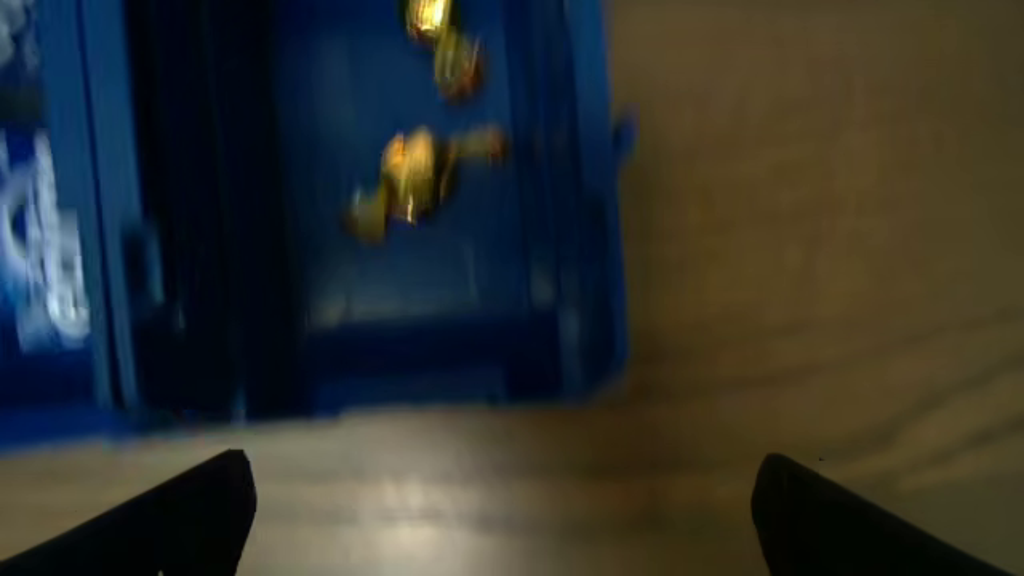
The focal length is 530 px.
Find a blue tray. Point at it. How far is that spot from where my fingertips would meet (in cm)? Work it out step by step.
Where the fingertips would meet: at (510, 454), depth ≈ 9.9 cm
Blue tray: at (232, 103), depth ≈ 14.3 cm
Forward = object depth - fingertip depth = 14.3 - 9.9 = 4.4 cm
Right of the fingertips ≈ -7.6 cm
Down from the fingertips ≈ -8.3 cm
Straight-line distance = sqrt(forward^2 + right^2 + down^2) = sqrt(4.4^2 + (-7.6)^2 + (-8.3)^2) = 12.1 cm
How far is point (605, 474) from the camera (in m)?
0.20
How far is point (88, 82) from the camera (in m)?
0.10
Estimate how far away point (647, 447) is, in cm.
19.8
